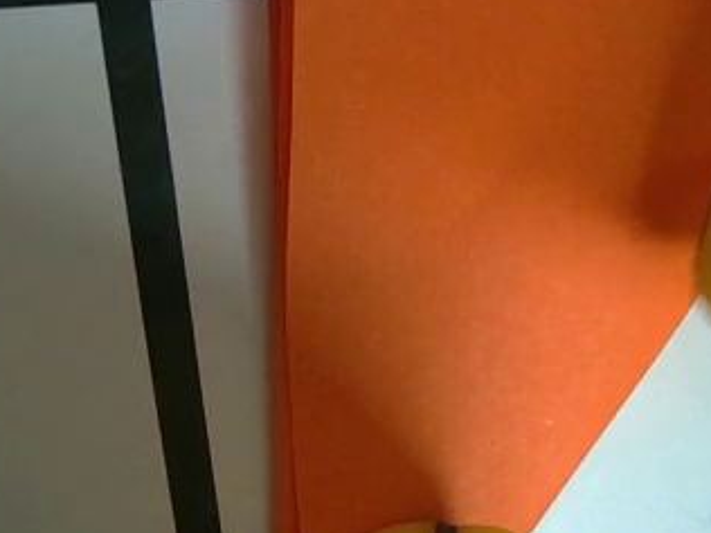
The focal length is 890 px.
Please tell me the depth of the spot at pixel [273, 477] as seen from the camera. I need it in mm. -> 83 mm
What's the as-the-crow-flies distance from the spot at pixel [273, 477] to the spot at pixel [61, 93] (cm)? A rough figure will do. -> 4 cm
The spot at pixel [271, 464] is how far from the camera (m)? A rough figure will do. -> 0.08 m
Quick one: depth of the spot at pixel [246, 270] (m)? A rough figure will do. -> 0.08 m
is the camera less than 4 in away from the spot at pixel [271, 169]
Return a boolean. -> true
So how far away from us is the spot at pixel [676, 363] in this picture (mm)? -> 112 mm
